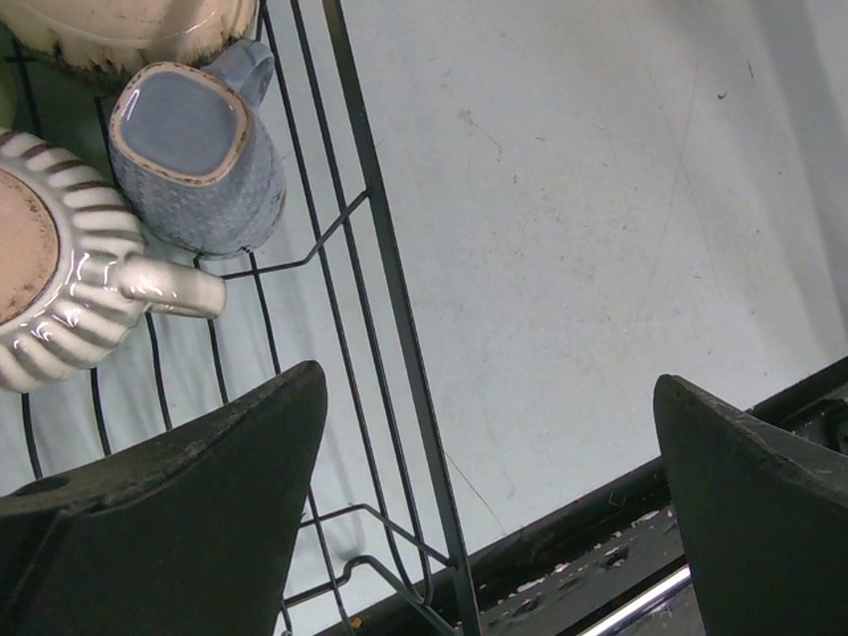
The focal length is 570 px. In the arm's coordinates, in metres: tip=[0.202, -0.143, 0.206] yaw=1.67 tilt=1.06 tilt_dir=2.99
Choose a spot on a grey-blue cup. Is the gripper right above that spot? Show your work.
Grey-blue cup: pixel (195, 159)
Where the gripper would land: (433, 389)
Error right in the picture ≈ -0.079 m
Error up in the picture ≈ 0.082 m
Picture right, in the arm's axes = (cos(yaw), sin(yaw)) = (cos(1.67), sin(1.67)) = (-0.099, 0.995)
Picture up, in the arm's axes = (-sin(yaw), cos(yaw)) = (-0.995, -0.099)
Move = error right × picture right + error up × picture up = -0.079 × (-0.099, 0.995) + 0.082 × (-0.995, -0.099) = (-0.074, -0.087) m
Goal = tip + move = (0.202, -0.143) + (-0.074, -0.087) = (0.128, -0.230) m
Length of the move = √((-0.074)² + (-0.087)²) = 0.114 m
Lined up (within 0.02 m)? 0.114 ≥ 0.02, so no
